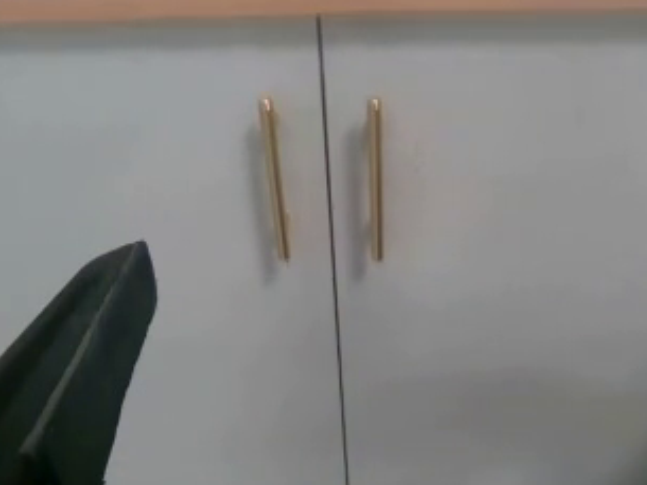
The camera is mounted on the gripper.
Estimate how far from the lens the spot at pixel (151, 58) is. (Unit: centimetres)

Approximately 52.4 cm.

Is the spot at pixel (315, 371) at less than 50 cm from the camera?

No.

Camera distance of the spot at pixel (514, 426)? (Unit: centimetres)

Approximately 77.8 cm.

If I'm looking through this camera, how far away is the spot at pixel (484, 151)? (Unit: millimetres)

Approximately 560 mm.

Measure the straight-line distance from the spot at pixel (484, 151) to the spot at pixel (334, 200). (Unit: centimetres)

Approximately 13.0 cm.

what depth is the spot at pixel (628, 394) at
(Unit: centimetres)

Approximately 73.6 cm.

